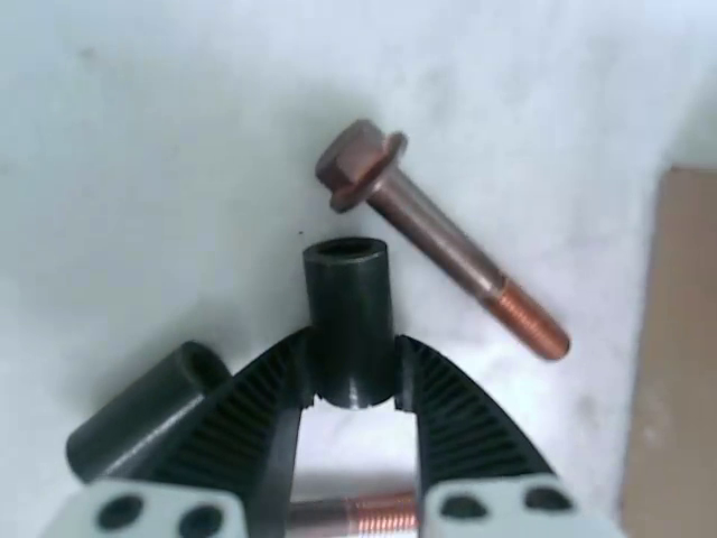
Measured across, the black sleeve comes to 2 cm.
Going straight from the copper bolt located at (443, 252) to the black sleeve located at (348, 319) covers 3 cm.
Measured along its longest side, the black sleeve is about 4 cm.
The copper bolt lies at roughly 11 cm from the camera.
